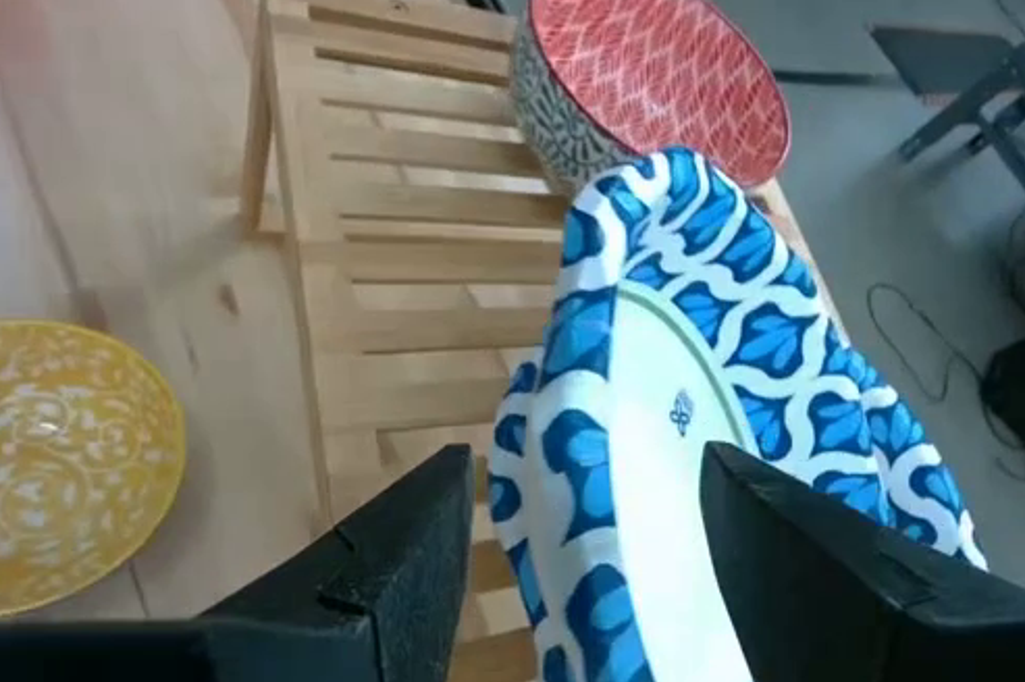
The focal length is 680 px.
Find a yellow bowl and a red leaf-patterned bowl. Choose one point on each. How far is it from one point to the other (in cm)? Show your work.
Yellow bowl: pixel (32, 433), depth ≈ 31.6 cm
Red leaf-patterned bowl: pixel (641, 77), depth ≈ 30.0 cm
Offset across the image ≈ 32.5 cm
Depth offset = 31.6 - 30.0 = 1.6 cm
Total distance = sqrt(offset across the image^2 + depth offset^2) = sqrt(32.5^2 + 1.6^2) = 32.5 cm
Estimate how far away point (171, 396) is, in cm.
30.1
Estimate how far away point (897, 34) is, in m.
2.891
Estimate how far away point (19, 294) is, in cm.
34.2
